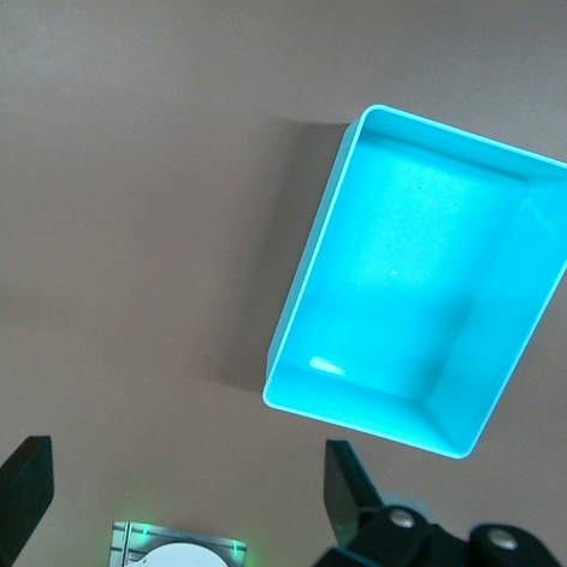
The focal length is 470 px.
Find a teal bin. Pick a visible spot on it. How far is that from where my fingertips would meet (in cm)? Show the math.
Where the fingertips would meet: pixel (192, 449), depth ≈ 16.4 cm
Teal bin: pixel (446, 235), depth ≈ 54.3 cm
Ahead = object depth − fingertip depth = 54.3 − 16.4 = 37.9 cm
Right of the fingertips ≈ 27.1 cm
Down from the fingertips ≈ -11.2 cm
Total distance = √(ahead² + right² + down²) = √(37.9² + 27.1² + (-11.2)²) = 47.9 cm
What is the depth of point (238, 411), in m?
0.616
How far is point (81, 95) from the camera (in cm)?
52.0
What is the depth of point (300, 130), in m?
0.521
